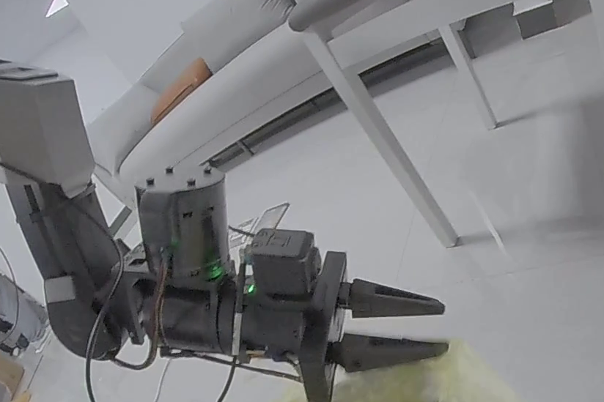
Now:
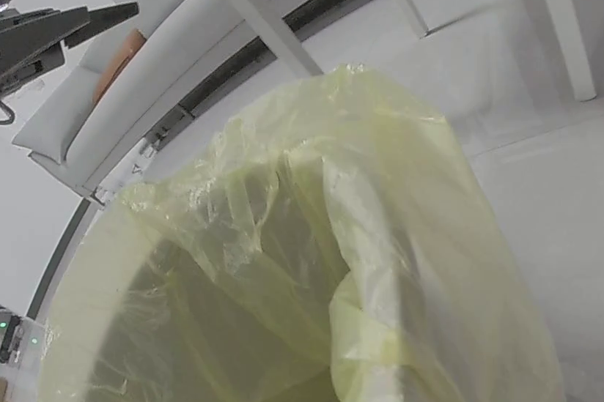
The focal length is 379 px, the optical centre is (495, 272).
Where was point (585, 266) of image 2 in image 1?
out of view
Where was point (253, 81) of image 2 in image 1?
[318, 129]
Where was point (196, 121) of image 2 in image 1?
[255, 158]
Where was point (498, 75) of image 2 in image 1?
[564, 186]
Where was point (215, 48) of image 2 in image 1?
[284, 96]
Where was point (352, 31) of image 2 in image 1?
[419, 103]
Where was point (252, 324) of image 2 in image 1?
out of view
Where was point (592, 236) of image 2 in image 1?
out of view
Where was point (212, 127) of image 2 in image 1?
[275, 170]
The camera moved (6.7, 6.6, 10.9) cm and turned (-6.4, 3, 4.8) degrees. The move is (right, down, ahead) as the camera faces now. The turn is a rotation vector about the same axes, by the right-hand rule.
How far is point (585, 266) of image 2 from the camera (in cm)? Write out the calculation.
Same point in image 1: out of view, so can't triangulate
Depth ≈ 32.9 cm
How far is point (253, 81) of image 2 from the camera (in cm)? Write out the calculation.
Same point in image 1: (318, 129)
Lens distortion: too large to triangulate
Depth ≈ 120.6 cm
